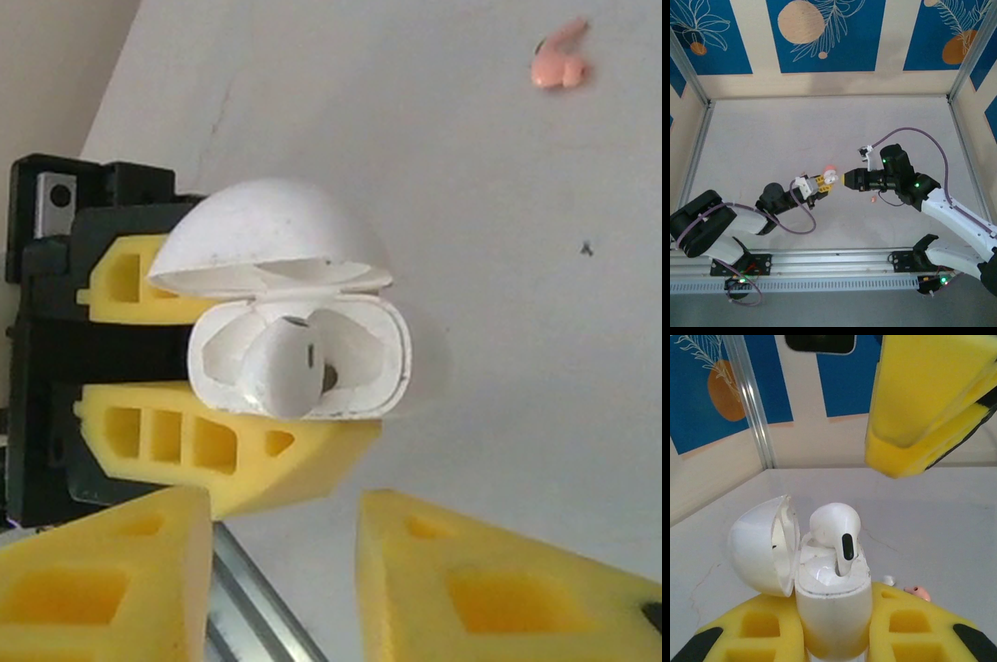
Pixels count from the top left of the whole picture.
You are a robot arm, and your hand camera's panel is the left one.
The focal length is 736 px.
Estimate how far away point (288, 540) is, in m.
0.368
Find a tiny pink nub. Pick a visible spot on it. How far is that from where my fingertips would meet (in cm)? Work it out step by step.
Where the fingertips would meet: pixel (284, 521), depth ≈ 9.4 cm
Tiny pink nub: pixel (558, 54), depth ≈ 30.1 cm
Ahead = object depth − fingertip depth = 30.1 − 9.4 = 20.7 cm
Right of the fingertips ≈ 11.6 cm
Down from the fingertips ≈ -11.8 cm
Distance = √(ahead² + right² + down²) = √(20.7² + 11.6² + (-11.8)²) = 26.5 cm
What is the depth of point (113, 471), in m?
0.159
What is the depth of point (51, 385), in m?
0.179
